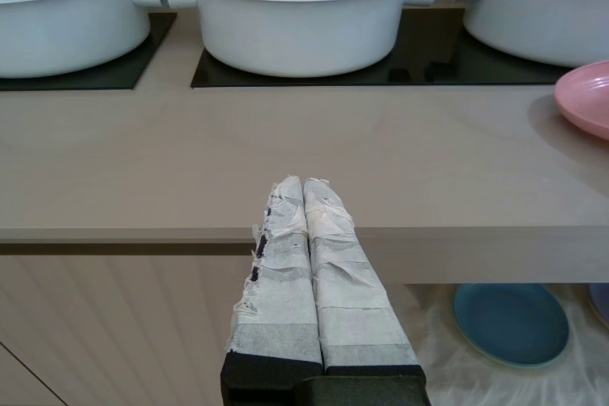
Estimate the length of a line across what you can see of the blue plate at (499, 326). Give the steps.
Real size ~ 19.2 cm
Edge pixels: (458, 326), (569, 326)
Size in the image = 569 - 458 = 111 px
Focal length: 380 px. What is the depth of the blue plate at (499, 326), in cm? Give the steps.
Distance from the camera = focal length * real size / size in the image = 380 * 19.2 / 111 = 65.7 cm
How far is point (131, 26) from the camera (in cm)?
58.0
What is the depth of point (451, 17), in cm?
69.3
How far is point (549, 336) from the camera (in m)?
0.678
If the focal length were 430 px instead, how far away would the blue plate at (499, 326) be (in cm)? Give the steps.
Distance from the camera = focal length * real size / size in the image = 430 * 19.2 / 111 = 74.4 cm
